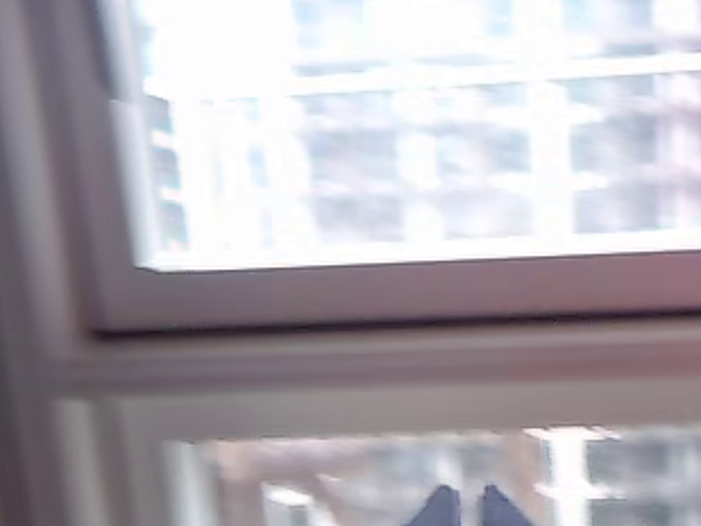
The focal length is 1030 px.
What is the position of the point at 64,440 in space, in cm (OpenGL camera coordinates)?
(-20.2, -12.7, -75.5)

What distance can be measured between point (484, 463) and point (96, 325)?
31.9cm

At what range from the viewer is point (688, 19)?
0.709 meters

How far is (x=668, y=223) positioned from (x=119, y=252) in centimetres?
39.6

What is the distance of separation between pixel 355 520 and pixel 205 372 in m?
0.198

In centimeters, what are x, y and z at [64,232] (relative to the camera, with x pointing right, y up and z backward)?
(-19.9, 2.1, -74.9)

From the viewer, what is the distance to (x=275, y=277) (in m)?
0.743

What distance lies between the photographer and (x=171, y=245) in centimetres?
78.5

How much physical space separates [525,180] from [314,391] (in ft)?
0.711

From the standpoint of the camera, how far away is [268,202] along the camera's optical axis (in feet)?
2.542

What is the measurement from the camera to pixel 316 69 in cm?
75.0

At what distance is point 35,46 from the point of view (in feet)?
2.381

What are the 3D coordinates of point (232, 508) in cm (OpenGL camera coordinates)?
(-9.6, -20.1, -84.8)

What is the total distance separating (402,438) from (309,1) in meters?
0.343

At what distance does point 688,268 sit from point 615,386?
99 mm

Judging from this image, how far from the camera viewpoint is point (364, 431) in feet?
2.470

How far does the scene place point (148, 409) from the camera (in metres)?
0.756

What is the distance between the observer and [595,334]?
71.8cm
